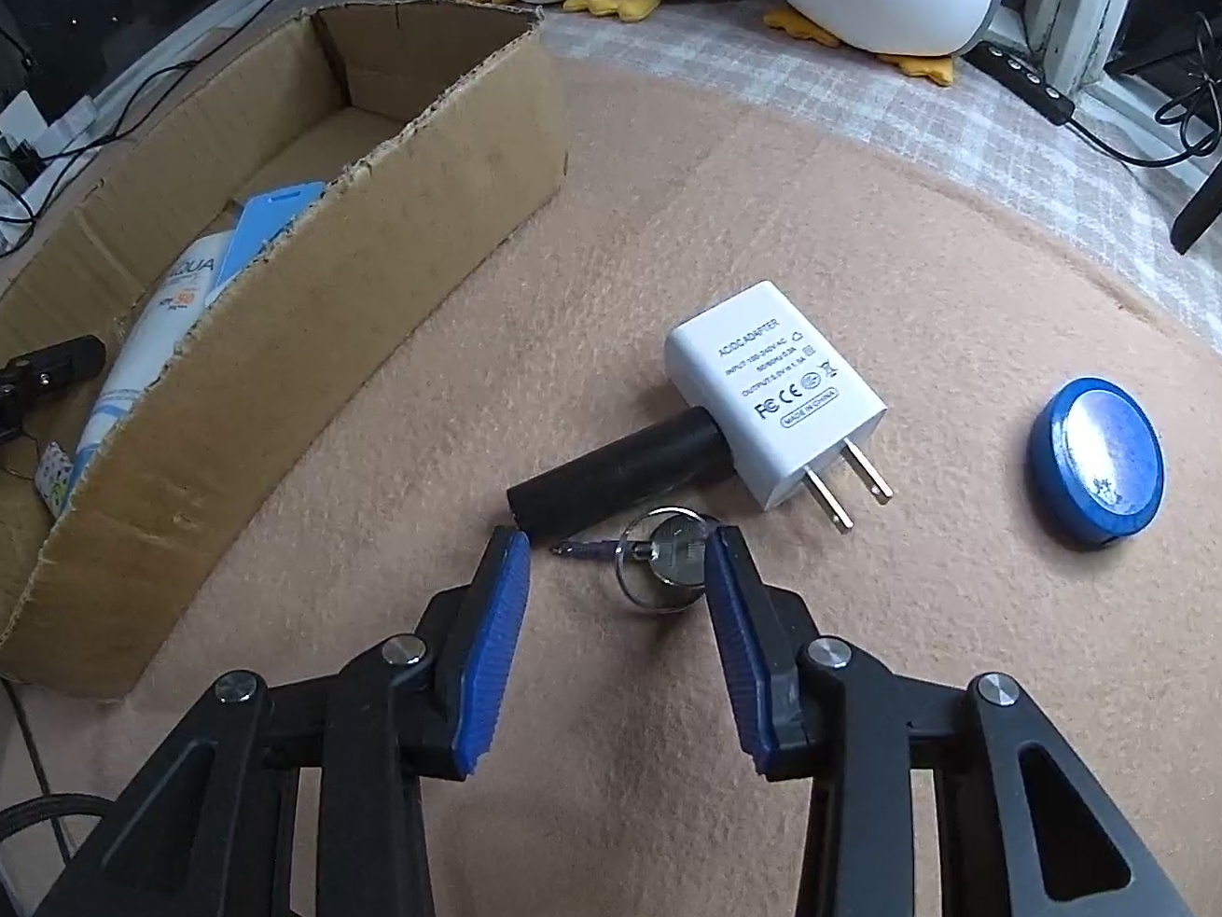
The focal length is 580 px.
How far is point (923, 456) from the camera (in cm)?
13.8
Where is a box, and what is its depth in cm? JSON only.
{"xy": [314, 325], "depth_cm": 13.1}
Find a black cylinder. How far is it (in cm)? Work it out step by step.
Location: (620, 474)
Edge pixels: (604, 444), (632, 508)
Span in pixels = sqrt((632 - 604)^2 + (508 - 444)^2) = 70 px
True span: about 1.6 cm
Depth = focal length * true span / span in pixels = 580 * 1.6 / 70 = 13.3 cm
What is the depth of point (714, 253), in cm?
17.7
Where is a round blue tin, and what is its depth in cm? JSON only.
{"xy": [1094, 459], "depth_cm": 11.7}
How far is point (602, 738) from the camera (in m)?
0.114
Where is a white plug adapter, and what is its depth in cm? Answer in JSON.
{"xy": [771, 388], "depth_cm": 12.8}
